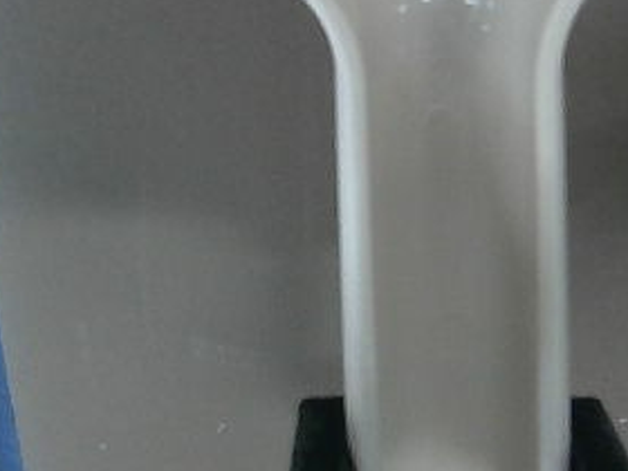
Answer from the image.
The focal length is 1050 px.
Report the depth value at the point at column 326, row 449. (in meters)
0.139 m

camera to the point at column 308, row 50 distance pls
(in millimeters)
207 mm

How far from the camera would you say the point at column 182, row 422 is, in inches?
9.3 in

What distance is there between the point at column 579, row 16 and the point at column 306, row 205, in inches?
2.6 in

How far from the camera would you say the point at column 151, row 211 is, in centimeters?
22.1 cm

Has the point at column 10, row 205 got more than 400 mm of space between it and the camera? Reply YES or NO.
NO

